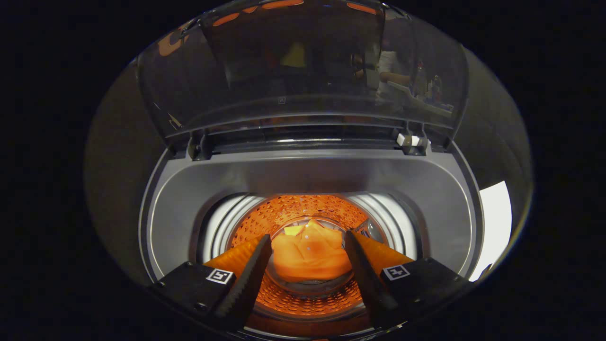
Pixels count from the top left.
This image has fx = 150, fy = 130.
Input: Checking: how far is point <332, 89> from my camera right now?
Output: Close to 12.6 centimeters.
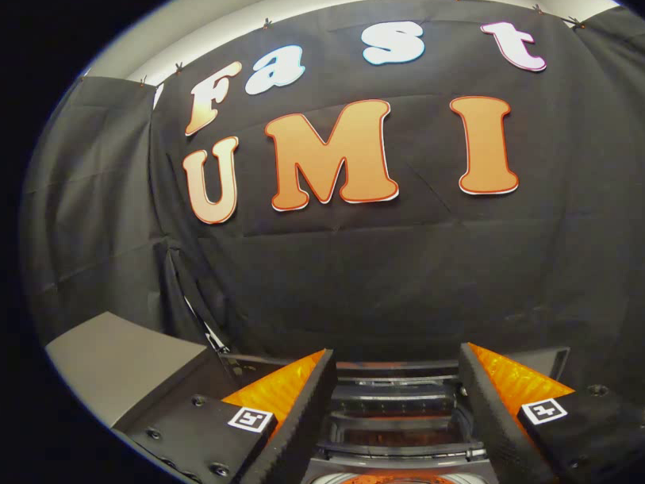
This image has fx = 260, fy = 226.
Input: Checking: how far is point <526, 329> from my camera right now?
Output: Close to 56.9 centimeters.
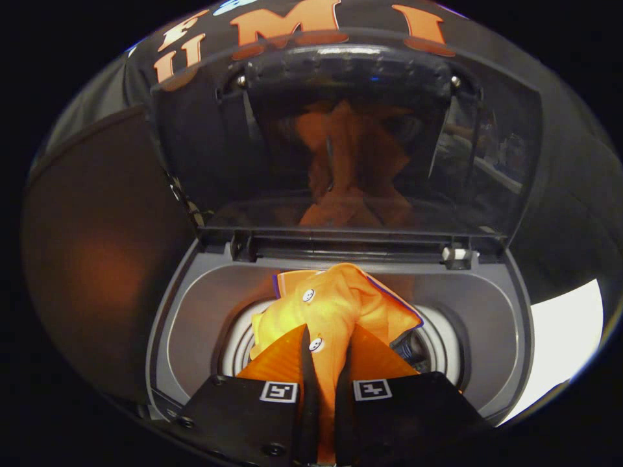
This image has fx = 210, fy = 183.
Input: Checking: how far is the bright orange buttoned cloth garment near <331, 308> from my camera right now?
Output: Close to 12.4 centimeters.
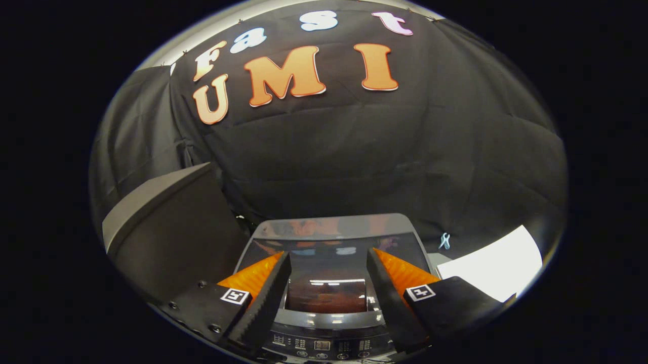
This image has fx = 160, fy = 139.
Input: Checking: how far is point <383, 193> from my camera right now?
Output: Close to 85.7 centimeters.
